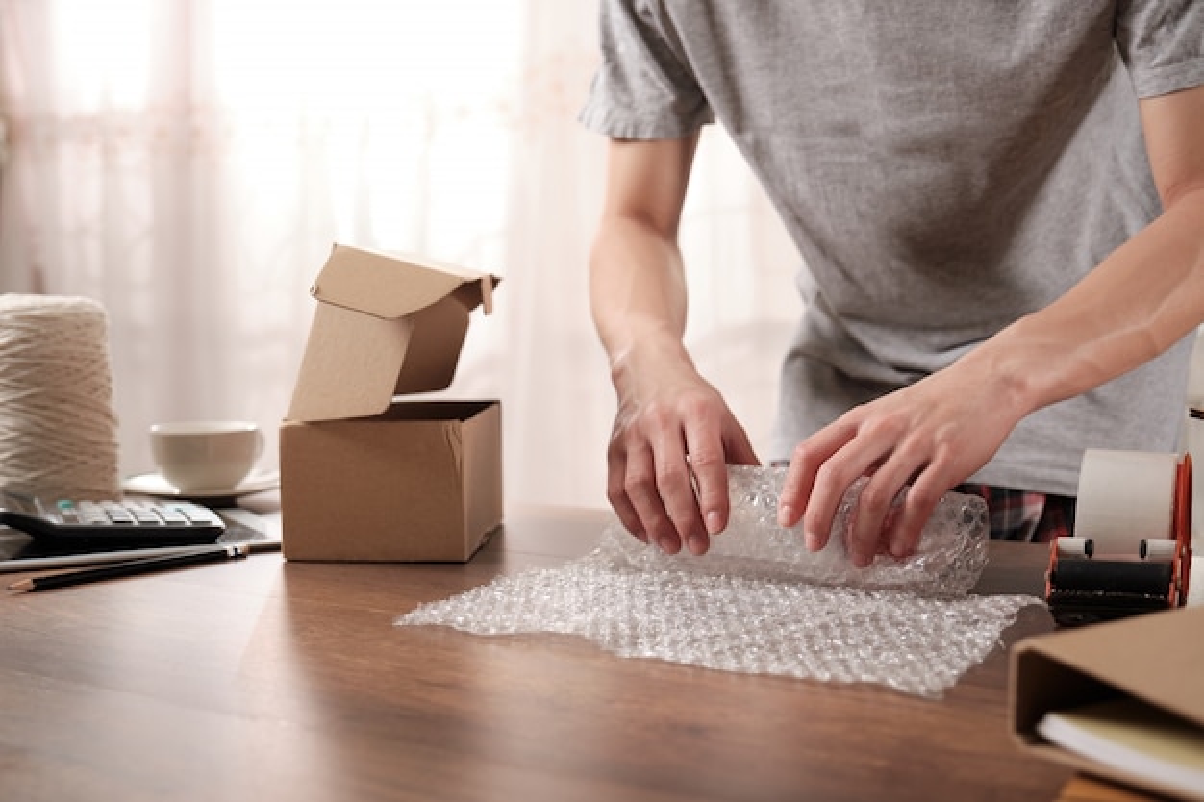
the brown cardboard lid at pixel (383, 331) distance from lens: 141.3 cm
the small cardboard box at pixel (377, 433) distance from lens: 141.1 cm
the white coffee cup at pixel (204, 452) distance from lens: 166.1 cm
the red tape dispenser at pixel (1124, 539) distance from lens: 127.0 cm
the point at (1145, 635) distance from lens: 99.4 cm
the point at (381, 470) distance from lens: 141.7 cm
